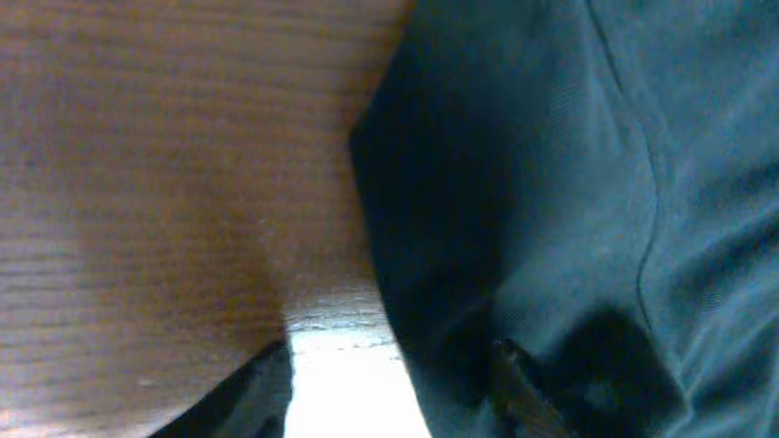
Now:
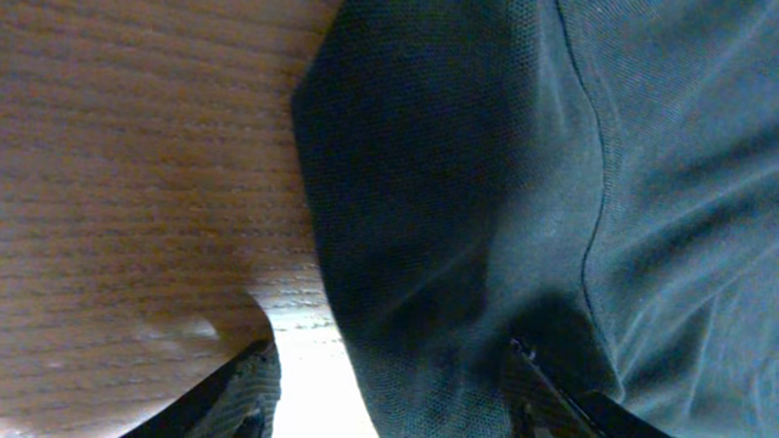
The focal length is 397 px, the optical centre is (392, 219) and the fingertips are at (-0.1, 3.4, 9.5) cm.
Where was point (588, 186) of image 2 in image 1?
[641, 200]
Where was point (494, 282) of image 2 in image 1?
[548, 299]
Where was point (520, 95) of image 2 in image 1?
[568, 119]
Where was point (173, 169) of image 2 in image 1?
[242, 204]
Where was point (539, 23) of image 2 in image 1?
[581, 46]
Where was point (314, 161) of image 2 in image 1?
[370, 190]
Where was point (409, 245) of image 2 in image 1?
[465, 266]
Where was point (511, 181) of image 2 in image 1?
[565, 202]
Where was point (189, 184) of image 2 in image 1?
[256, 217]
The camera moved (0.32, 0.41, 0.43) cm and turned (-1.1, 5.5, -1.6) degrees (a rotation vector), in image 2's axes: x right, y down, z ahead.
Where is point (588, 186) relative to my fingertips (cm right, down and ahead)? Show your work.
Match in image 1: (641, 200)
Lens distortion: small
Without the rotation = (641, 200) rotated by (1.1, -5.5, 1.6) degrees = (591, 200)
Shift in y = 200 - 186 = 14 px
Pixels from centre = 200 - 219 = -19 px
Depth = (focal length × move down - pixels from centre × move ahead) / shift = (397 × 0.41 - (-19) × 0.43) / 14 = (162.77 - (-8.17)) / 14 = 170.94 / 14 = 12.2 cm
Right of the camera = (x - centre x) × depth / focal length = (588 - 392) × 12.2 / 397 = 6.0 cm
Down from the camera = (y - centre y) × depth / focal length = (186 - 219) × 12.2 / 397 = -1.0 cm
Offset = (right, down, depth) - fingertips = (6.0, -1.0, 12.2) - (-0.1, 3.4, 9.5) = (6.1, -4.4, 2.7) cm
Would closing now pinch that exact spot? no
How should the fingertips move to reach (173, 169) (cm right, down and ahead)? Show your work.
Match in image 1: (242, 204)
Lens distortion: small
Without the rotation = (242, 204) rotated by (1.1, -5.5, 1.6) degrees = (197, 191)
Shift in x = 197 - 173 = 24 px
Pixels from centre = 197 - 392 = -195 px
Depth = (focal length × move right - pixels from centre × move ahead) / shift = (397 × 0.32 - (-195) × 0.43) / 24 = (127.04 - (-83.85)) / 24 = 210.89 / 24 = 8.8 cm
Right of the camera = (x - centre x) × depth / focal length = (173 - 392) × 8.8 / 397 = -4.9 cm
Down from the camera = (y - centre y) × depth / focal length = (169 - 219) × 8.8 / 397 = -1.1 cm
Offset = (right, down, depth) - fingertips = (-4.9, -1.1, 8.8) - (-0.1, 3.4, 9.5) = (-4.8, -4.5, -0.7) cm
Would closing now pinch that exact spot? no
